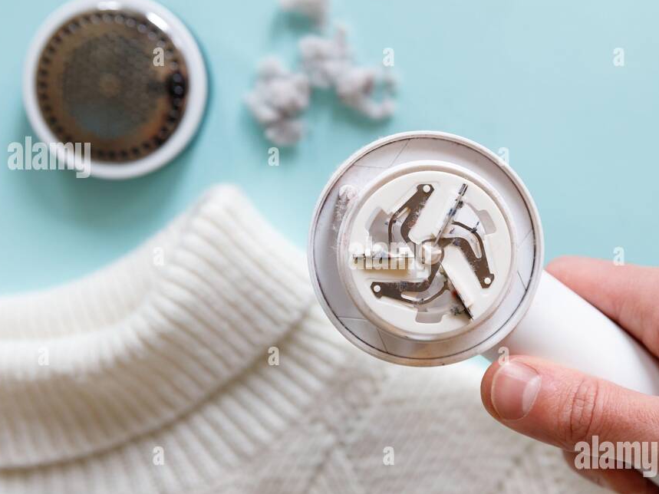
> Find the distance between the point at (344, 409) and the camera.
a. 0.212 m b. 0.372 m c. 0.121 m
b
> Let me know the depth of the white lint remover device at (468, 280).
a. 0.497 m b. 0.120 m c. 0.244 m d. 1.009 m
c
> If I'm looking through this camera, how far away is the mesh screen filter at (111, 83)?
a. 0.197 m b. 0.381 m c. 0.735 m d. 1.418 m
b
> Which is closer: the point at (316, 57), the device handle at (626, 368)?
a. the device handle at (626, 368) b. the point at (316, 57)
a
